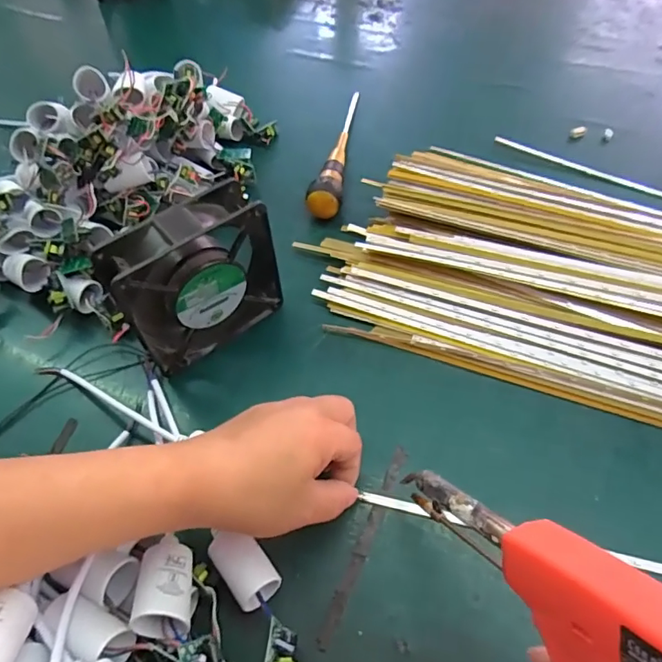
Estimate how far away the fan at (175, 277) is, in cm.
39.3
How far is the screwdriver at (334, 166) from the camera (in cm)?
55.8
